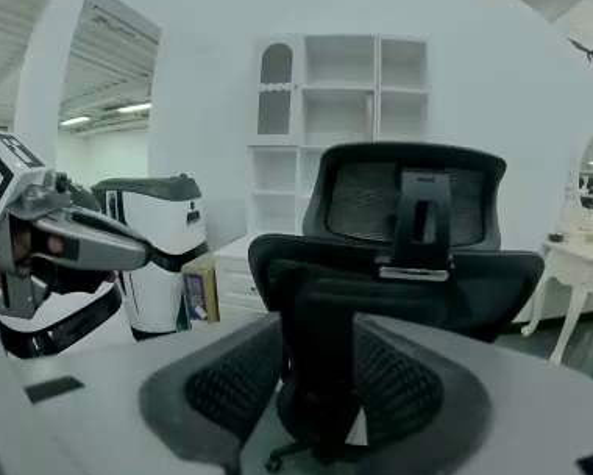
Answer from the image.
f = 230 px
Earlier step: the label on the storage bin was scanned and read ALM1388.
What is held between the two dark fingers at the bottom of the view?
Nothing, they are empty.
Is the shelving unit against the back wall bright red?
No, the shelving unit against the back wall is white.
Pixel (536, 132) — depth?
It's roughly 990mm from the lens.
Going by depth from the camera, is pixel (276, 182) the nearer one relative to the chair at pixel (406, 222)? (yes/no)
No
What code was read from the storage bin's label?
ALM1388
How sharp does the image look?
Slightly soft and blurry.
